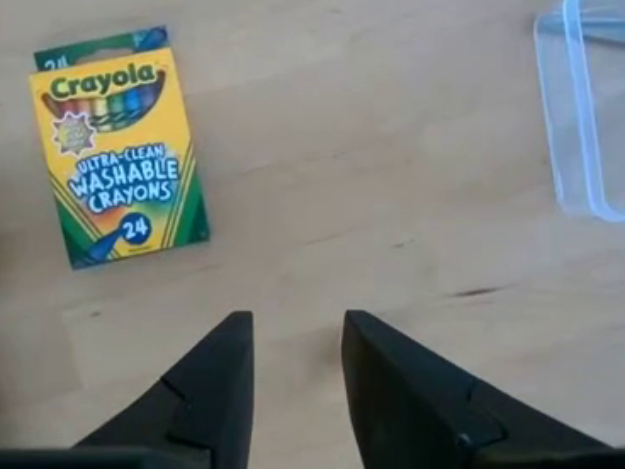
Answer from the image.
In real life, the yellow-green printed crayon box @ x=116, y=143 is about 12.1 centimetres long.
The yellow-green printed crayon box @ x=116, y=143 has a width of 7.4 centimetres.
In camera coordinates, the yellow-green printed crayon box @ x=116, y=143 has a depth of 27.5 centimetres.
